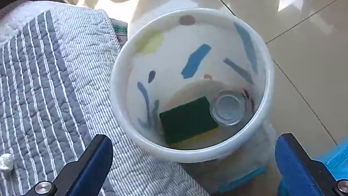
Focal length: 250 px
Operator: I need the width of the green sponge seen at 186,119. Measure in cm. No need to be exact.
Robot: Roughly 6 cm.
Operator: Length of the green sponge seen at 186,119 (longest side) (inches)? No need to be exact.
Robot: Roughly 3 in.
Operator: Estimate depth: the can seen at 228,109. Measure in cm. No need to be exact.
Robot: Roughly 41 cm.
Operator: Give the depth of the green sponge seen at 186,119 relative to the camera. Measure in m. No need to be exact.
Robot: Roughly 0.39 m.
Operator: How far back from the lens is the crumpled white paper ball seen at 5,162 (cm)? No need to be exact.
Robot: Roughly 29 cm.
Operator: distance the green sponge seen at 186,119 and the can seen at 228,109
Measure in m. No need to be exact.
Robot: Roughly 0.07 m.
